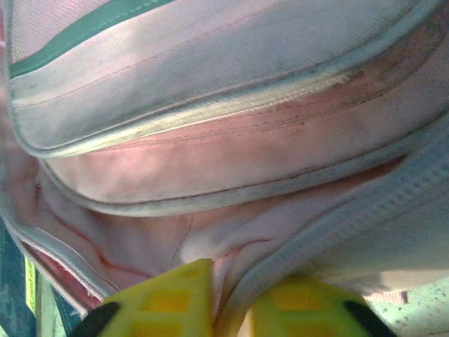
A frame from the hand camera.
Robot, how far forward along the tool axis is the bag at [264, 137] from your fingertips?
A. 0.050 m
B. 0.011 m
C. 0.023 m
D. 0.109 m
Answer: C.
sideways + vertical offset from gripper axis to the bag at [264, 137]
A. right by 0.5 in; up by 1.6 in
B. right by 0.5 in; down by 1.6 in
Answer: A.
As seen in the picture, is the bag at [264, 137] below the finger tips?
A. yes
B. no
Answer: B.
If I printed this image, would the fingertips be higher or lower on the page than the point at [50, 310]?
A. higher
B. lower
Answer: A.
